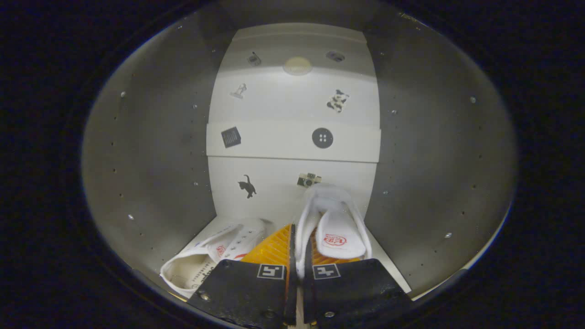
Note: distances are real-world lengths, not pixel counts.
Work out how far the point at (383, 113) is from the point at (216, 114). roughly 336 mm
Is the point at (206, 119) nearer to the camera than the point at (193, 111), or the other way round? the point at (193, 111)
What's the straight distance from the point at (193, 111) over to the point at (263, 124)? roughly 141 mm
What's the z-distance of the point at (263, 124) from the camera? roughly 263 mm
What's the distance between the point at (206, 119) and the point at (228, 70)? roughly 139 mm
So how far away from us is the point at (264, 198) in this picture? roughly 298 mm
